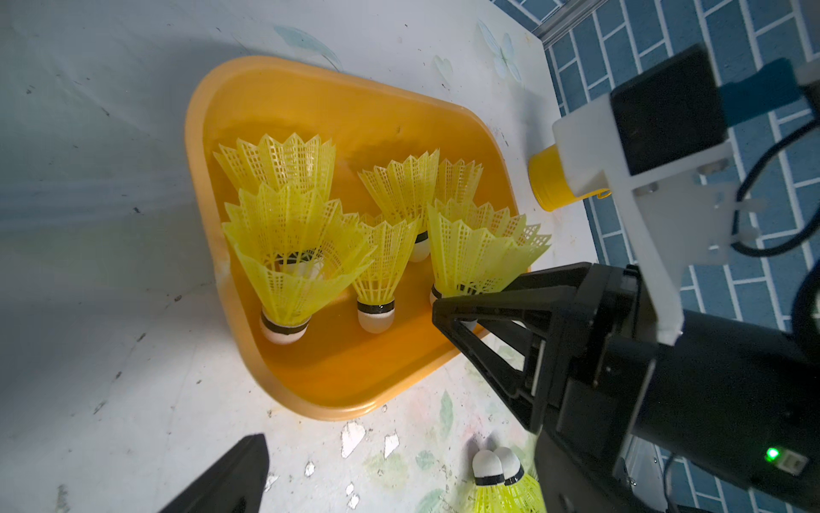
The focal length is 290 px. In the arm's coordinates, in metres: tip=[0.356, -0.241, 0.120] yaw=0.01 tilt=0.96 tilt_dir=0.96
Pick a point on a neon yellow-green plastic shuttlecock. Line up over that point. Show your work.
Neon yellow-green plastic shuttlecock: pixel (303, 250)
Where the gripper would land: (339, 417)
Error right in the image ≈ -0.010 m
Error up in the image ≈ 0.079 m
Image right, in the arm's axes = (cos(yaw), sin(yaw)) = (cos(0.01), sin(0.01)) = (1.000, 0.010)
Image up, in the arm's axes = (-sin(yaw), cos(yaw)) = (-0.010, 1.000)
Move = error right × image right + error up × image up = -0.010 × (1.000, 0.010) + 0.079 × (-0.010, 1.000) = (-0.011, 0.079) m
Target = tip + move = (0.356, -0.241) + (-0.011, 0.079) = (0.345, -0.162) m
Length of the move = √((-0.011)² + 0.079²) = 0.080 m
Lined up before the move (within 0.02 m)? 0.080 ≥ 0.02, so no
